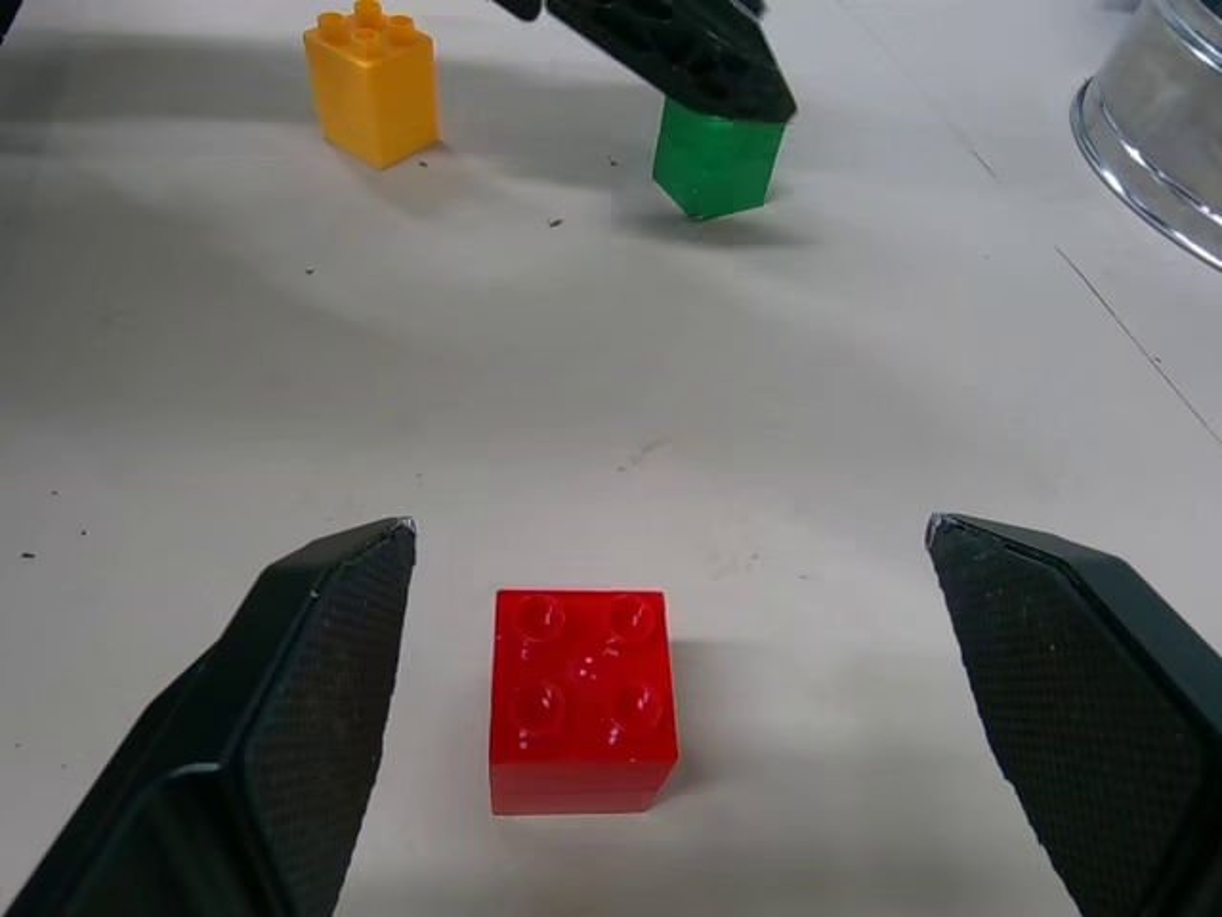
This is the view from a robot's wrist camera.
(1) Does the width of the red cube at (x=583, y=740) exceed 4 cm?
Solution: no
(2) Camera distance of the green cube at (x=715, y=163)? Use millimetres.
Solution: 238
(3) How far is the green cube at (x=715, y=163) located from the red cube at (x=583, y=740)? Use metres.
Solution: 0.187
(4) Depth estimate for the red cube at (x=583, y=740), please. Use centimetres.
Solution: 11.7
